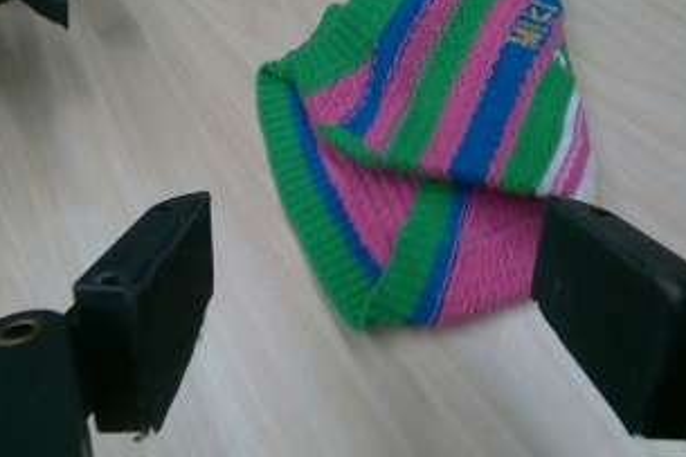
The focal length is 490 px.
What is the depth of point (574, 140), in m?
0.198
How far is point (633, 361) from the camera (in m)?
0.071
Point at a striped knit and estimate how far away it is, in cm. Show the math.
Location: (423, 124)
Endpoints: (270, 162), (577, 93)
Span in pixels = sqrt((577 - 270)^2 + (162 - 93)^2) = 315 px
Real span ≈ 13.8 cm
Depth = focal length * real span / span in pixels = 490 * 13.8 / 315 = 21.5 cm
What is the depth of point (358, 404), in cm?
17.6
